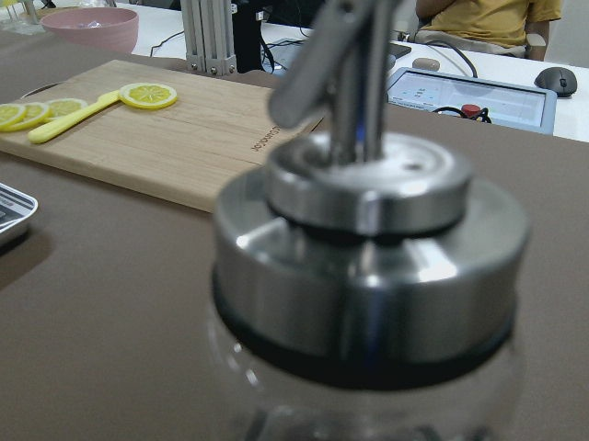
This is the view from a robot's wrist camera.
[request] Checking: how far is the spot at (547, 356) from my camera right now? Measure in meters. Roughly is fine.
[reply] 0.25 m.
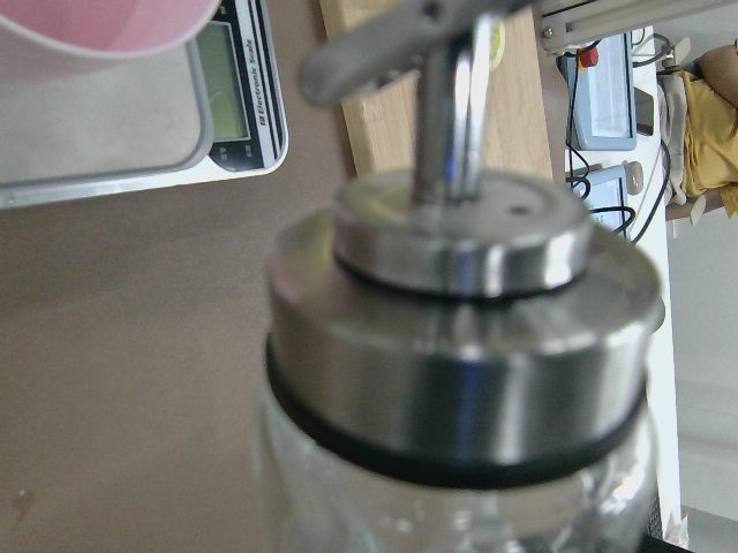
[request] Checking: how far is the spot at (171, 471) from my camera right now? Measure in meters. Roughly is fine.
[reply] 0.26 m.
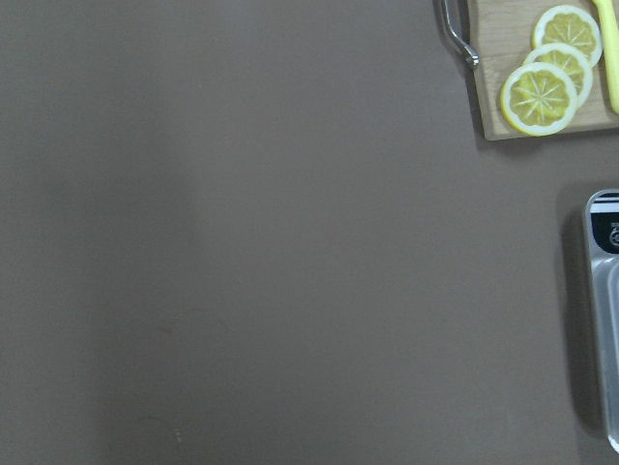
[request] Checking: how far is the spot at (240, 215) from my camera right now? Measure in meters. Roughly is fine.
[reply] 0.35 m.
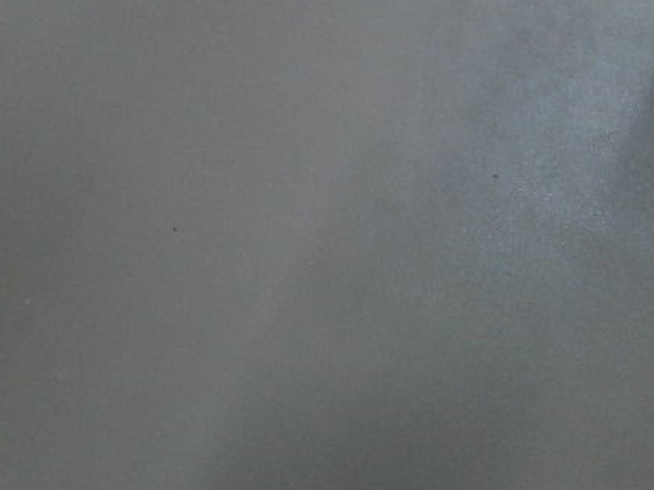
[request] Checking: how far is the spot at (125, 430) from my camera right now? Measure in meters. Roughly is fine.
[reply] 0.37 m.
